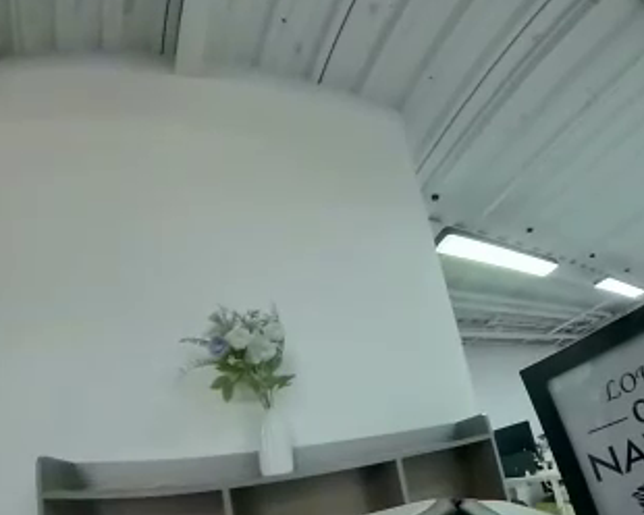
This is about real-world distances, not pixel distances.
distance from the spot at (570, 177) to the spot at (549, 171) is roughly 24 centimeters
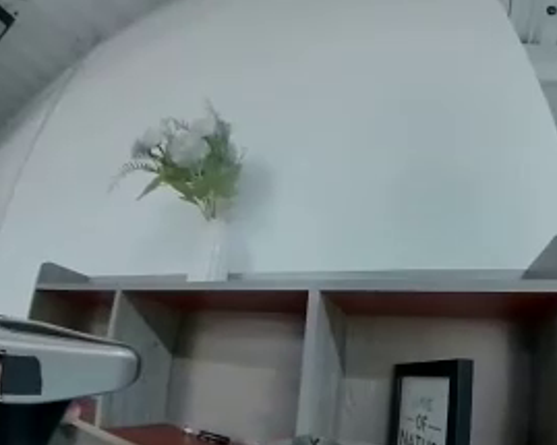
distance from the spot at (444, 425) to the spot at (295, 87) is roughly 72 centimeters
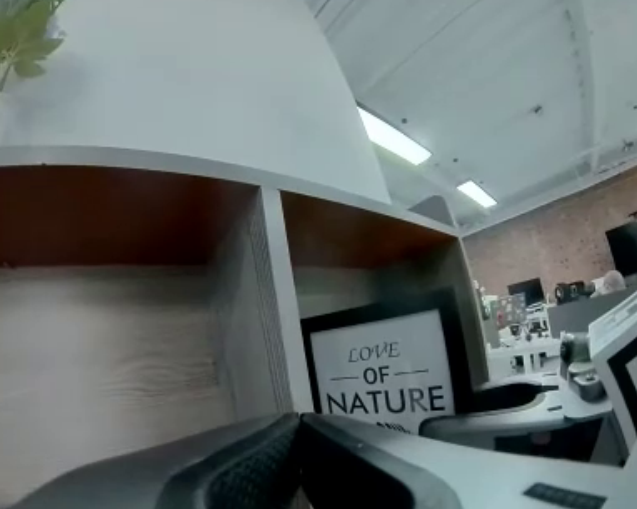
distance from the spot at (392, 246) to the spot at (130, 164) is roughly 26 centimeters
